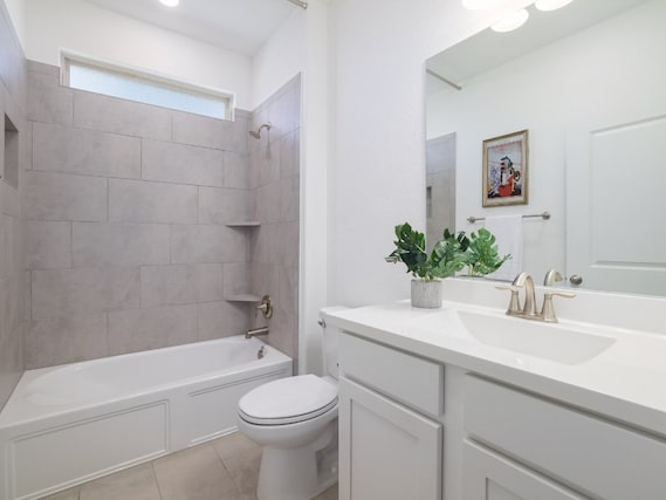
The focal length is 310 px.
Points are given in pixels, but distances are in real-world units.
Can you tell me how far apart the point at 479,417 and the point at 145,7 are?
2.88 metres

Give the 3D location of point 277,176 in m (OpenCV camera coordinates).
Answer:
(-0.41, -0.54, 2.27)

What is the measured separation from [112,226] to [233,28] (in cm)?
169

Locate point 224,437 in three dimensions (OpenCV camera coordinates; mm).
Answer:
(-672, 1145, 1876)

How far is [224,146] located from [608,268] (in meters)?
2.49

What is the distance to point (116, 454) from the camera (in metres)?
1.55

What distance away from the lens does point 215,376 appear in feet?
6.08

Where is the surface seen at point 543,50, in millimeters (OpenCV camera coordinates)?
(741, -705, 1148)

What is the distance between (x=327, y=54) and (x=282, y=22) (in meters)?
0.50

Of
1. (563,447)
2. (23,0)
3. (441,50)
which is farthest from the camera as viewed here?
(23,0)

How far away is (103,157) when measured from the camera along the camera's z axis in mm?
2056

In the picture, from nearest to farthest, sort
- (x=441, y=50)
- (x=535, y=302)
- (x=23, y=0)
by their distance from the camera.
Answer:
(x=535, y=302), (x=441, y=50), (x=23, y=0)

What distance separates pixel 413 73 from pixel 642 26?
80cm

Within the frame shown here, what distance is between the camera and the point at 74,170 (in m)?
1.97

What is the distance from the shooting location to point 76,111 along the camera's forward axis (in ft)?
6.46

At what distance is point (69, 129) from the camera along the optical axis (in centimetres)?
195

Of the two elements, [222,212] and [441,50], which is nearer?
[441,50]

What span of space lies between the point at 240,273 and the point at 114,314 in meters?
0.94

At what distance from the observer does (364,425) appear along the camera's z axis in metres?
1.02

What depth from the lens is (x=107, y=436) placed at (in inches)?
60.1

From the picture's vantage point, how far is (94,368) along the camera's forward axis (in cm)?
198

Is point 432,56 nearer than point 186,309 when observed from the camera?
Yes

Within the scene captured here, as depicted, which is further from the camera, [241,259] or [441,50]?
[241,259]
